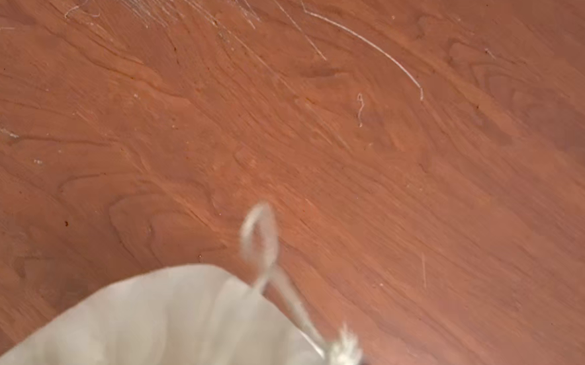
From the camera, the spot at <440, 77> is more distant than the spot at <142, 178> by 3.3 in.
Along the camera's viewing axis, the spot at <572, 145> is 16.4 in out.
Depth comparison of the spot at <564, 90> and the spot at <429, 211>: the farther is the spot at <564, 90>.
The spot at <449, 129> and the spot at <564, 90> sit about 4.1 in from each other.
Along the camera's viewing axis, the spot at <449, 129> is 15.5 in out.
